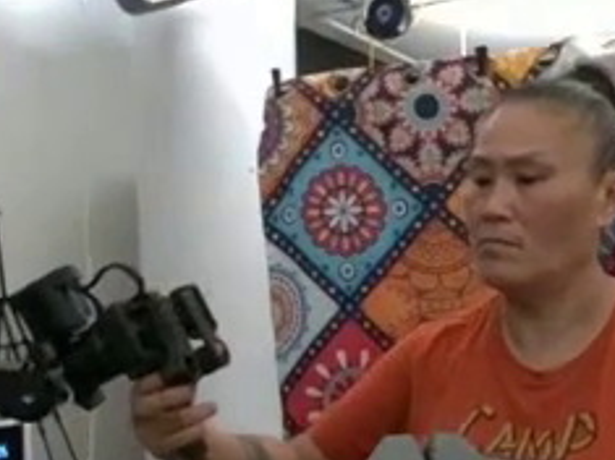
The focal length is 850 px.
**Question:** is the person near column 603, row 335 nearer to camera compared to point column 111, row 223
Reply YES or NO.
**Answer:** YES

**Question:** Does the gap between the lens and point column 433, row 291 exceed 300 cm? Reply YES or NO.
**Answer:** NO

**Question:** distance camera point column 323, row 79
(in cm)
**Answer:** 204 cm

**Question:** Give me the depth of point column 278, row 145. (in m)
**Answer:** 2.08 m

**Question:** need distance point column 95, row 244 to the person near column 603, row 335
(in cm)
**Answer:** 301 cm

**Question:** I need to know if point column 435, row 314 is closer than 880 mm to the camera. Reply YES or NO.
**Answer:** NO

